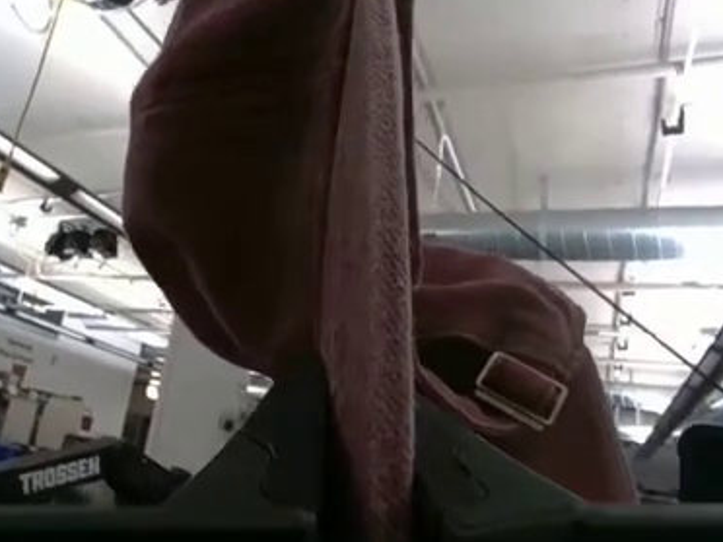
Q1. please estimate depth for the spot at pixel 543,101
1) 2.2 m
2) 1.5 m
3) 3.3 m
A1. 3

Q2. Tell me how far into the scene the spot at pixel 655,12 sits, measured from the camera.
1) 1.5 m
2) 2.8 m
3) 0.4 m
4) 0.8 m
A2. 2

Q3. The spot at pixel 679,113 is how far from the spot at pixel 543,101?
1) 0.6 m
2) 1.2 m
A3. 1

Q4. Is it the spot at pixel 102,302 or the spot at pixel 385,253 that's closer to the camera?
1) the spot at pixel 385,253
2) the spot at pixel 102,302
A4. 1

Q5. How far away does the spot at pixel 679,113 sit from the point where this was shot?
1) 6.1 m
2) 3.2 m
A5. 2

